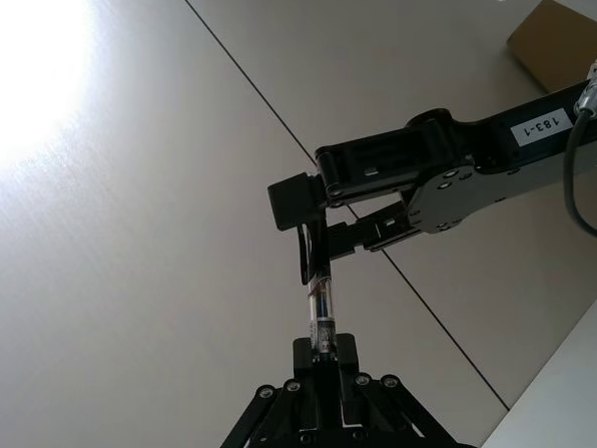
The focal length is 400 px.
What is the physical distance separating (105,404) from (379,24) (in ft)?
2.627

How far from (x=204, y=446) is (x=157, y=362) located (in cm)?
11.8

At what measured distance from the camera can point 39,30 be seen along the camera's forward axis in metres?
0.635

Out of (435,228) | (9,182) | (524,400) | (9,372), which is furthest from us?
(524,400)

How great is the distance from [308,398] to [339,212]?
1.664ft

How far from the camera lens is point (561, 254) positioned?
71.2 centimetres

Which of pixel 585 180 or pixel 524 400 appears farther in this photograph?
pixel 585 180

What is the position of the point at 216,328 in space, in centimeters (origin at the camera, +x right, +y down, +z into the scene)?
(-11.1, 14.2, 54.4)

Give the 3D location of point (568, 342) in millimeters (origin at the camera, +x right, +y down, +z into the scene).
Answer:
(448, 196, 642)

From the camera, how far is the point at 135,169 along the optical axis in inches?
23.45

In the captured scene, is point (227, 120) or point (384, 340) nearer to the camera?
point (384, 340)

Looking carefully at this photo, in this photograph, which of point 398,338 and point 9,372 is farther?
point 398,338

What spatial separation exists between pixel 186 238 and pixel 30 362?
0.774 ft

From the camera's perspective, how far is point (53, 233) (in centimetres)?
53.6

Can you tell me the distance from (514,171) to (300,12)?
0.715 meters

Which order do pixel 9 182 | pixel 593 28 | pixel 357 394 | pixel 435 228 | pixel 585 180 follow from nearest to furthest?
pixel 357 394, pixel 435 228, pixel 9 182, pixel 593 28, pixel 585 180

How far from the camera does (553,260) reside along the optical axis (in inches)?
27.74

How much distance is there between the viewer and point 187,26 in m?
0.700

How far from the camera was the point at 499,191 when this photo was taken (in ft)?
0.604

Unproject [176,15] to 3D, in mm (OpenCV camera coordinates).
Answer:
(-219, -375, 703)

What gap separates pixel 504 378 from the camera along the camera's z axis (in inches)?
24.01

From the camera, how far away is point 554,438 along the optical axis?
49.2 centimetres

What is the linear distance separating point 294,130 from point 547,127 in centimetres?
54.1
